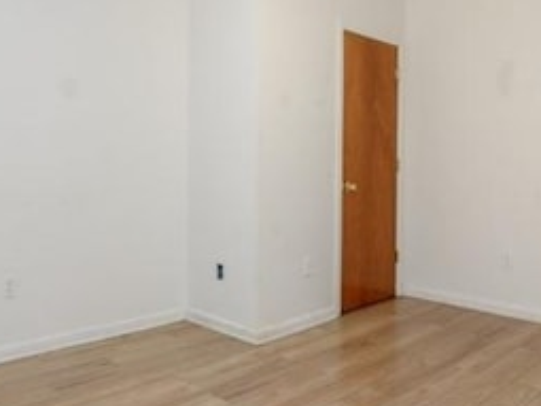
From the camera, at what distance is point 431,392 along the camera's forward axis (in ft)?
9.05

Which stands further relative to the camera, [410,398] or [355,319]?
[355,319]

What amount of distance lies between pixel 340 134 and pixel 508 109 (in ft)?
4.29

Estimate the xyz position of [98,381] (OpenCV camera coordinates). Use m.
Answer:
(-0.91, 0.92, 2.78)

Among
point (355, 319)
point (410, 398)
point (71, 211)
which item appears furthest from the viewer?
point (355, 319)

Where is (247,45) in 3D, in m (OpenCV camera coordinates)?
(-0.16, -1.03, 3.38)

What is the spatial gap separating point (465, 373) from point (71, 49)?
2958mm

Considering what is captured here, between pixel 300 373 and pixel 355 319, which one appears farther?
pixel 355 319

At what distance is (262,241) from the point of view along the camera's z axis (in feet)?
11.3

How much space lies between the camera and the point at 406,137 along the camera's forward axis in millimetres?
4654

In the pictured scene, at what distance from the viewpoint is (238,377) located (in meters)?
2.89

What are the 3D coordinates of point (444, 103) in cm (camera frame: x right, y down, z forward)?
(142, -84, 442)

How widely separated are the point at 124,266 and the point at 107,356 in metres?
0.61

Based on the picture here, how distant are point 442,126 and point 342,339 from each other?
6.57ft

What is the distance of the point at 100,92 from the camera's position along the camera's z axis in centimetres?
332

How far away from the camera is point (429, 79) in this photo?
14.8ft

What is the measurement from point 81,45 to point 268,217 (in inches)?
63.5

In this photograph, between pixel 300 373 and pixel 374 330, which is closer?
pixel 300 373

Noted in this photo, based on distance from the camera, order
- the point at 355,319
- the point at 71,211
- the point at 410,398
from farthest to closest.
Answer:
the point at 355,319 > the point at 71,211 > the point at 410,398

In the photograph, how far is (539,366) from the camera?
3.13 metres

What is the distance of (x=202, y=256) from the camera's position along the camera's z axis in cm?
380

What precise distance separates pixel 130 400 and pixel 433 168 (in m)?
3.07

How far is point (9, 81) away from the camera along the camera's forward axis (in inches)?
115
